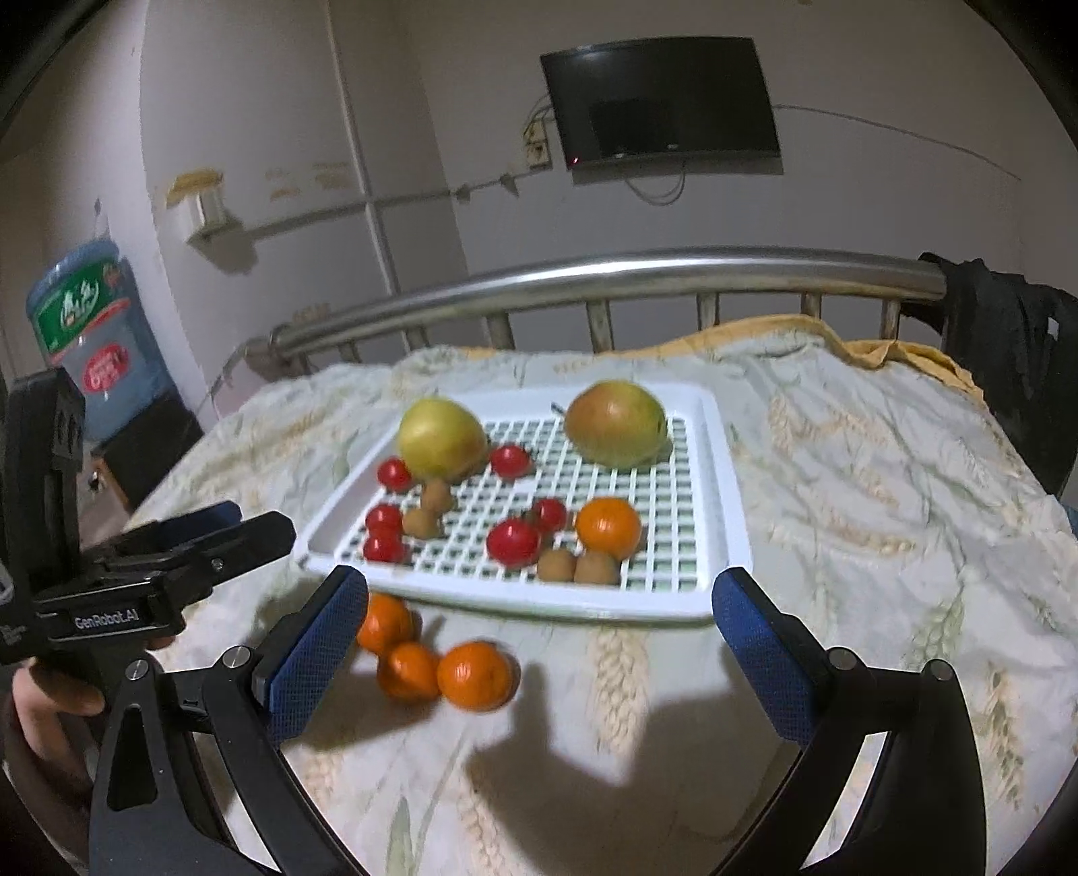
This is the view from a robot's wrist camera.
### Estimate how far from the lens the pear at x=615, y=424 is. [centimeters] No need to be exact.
30 centimeters

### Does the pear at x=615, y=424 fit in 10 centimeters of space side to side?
yep

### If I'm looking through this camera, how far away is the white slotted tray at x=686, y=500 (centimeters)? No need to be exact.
28 centimeters

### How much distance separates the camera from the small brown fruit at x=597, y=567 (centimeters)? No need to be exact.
22 centimeters

